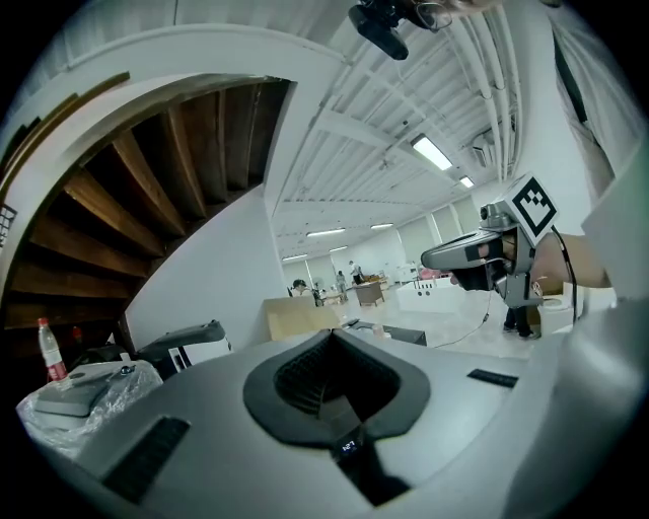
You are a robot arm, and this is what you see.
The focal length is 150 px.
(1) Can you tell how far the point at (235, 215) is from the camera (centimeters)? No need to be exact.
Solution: 152 centimeters.
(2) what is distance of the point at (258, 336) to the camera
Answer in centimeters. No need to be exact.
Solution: 143 centimeters.
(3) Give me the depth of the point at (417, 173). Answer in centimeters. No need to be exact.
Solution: 248 centimeters.
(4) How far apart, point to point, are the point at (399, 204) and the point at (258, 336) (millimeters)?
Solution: 4353 millimeters.
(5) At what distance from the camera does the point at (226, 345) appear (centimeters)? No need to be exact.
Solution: 97 centimeters.
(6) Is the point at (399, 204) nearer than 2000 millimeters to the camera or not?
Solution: Nope.
